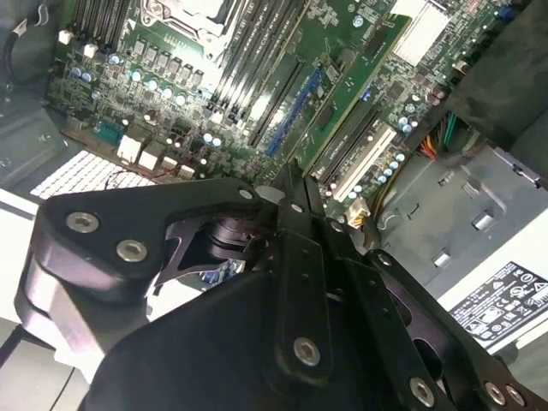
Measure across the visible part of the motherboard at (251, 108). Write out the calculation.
Physical size ≈ 35.1 cm
Edges: (53, 108), (435, 108)
Size in the image = 435 - 53 = 382 px
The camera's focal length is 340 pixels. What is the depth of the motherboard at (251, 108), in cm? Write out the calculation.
Depth = focal length · physical size / size in the image = 340 · 35.1 / 382 = 31.2 cm
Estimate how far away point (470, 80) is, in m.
0.256
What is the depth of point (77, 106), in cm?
31.3
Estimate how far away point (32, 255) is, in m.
0.072
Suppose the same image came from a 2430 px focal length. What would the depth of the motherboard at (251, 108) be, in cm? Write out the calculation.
Depth = focal length · physical size / size in the image = 2430 · 35.1 / 382 = 223.3 cm
